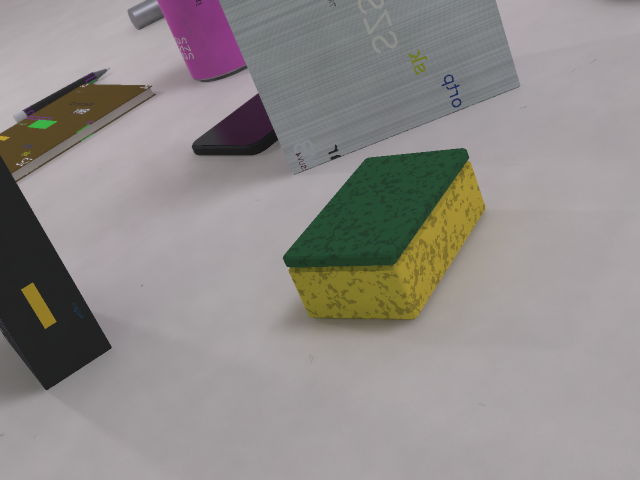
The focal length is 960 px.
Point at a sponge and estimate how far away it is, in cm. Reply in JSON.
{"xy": [387, 236], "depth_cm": 40.7}
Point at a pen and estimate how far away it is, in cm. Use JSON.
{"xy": [58, 95], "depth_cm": 97.8}
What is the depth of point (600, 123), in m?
0.504
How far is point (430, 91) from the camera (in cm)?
57.8
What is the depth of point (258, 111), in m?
0.698
